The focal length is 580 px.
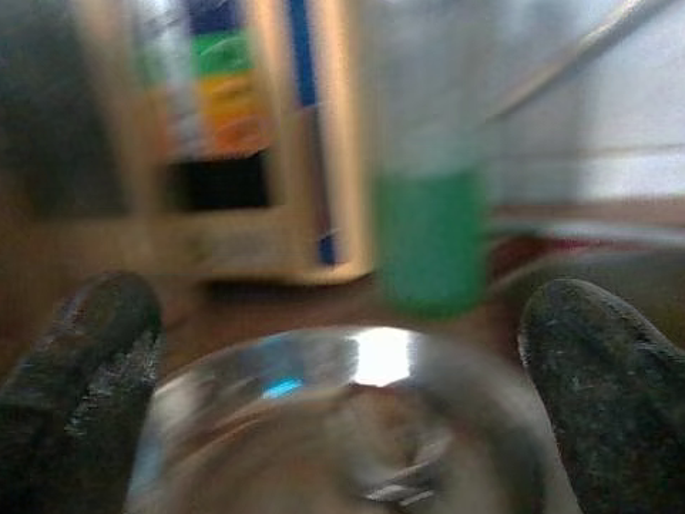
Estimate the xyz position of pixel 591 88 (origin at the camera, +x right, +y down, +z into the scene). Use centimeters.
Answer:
(18.7, -12.7, 44.7)

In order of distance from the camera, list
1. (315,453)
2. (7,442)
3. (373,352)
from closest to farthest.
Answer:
(7,442) < (315,453) < (373,352)

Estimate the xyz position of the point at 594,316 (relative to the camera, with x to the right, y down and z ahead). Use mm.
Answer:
(37, 9, 86)

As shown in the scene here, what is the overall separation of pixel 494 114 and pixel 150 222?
0.925ft

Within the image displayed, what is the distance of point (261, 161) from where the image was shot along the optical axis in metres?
0.310

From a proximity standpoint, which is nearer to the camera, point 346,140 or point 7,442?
point 7,442

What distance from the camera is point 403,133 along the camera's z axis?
0.290 metres

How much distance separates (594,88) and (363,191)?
24.1 cm

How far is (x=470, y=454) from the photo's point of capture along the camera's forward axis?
0.687 ft

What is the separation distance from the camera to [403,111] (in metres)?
0.286

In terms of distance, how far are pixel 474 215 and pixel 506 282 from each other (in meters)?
0.086

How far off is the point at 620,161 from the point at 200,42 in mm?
341

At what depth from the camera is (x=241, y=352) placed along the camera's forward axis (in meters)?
0.249

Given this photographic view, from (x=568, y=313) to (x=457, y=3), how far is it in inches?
8.73

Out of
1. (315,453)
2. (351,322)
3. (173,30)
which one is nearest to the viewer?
(315,453)

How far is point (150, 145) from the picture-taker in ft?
1.003

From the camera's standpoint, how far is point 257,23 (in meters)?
0.283

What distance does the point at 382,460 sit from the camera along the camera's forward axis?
8.51 inches

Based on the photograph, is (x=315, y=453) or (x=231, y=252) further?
(x=231, y=252)

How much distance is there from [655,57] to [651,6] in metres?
0.036

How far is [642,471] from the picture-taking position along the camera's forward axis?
2.78 inches

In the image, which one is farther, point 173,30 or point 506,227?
point 506,227

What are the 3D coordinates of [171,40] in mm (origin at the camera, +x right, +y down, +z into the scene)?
(-87, -110, 289)
